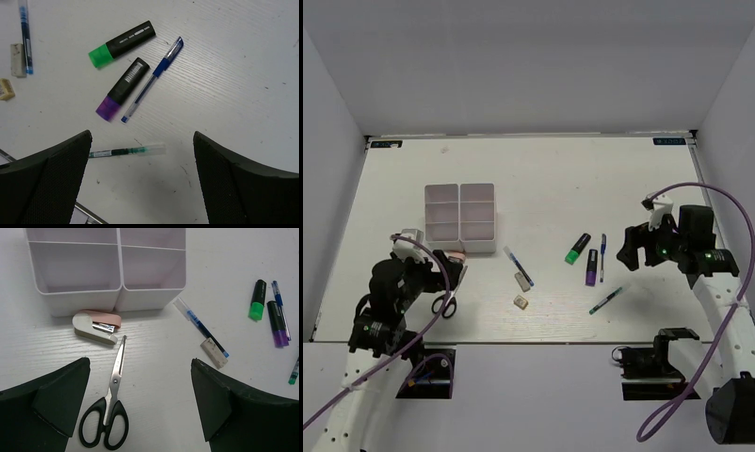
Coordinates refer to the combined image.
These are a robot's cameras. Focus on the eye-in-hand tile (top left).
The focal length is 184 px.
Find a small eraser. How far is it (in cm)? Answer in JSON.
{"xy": [6, 88], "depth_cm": 31.1}
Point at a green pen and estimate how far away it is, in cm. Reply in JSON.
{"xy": [126, 151], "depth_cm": 27.9}
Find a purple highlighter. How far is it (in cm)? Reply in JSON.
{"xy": [122, 88], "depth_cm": 26.8}
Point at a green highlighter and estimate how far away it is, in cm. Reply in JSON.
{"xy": [122, 43], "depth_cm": 26.6}
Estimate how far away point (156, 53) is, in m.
0.27
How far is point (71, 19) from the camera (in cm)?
29.7
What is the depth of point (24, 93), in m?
0.32
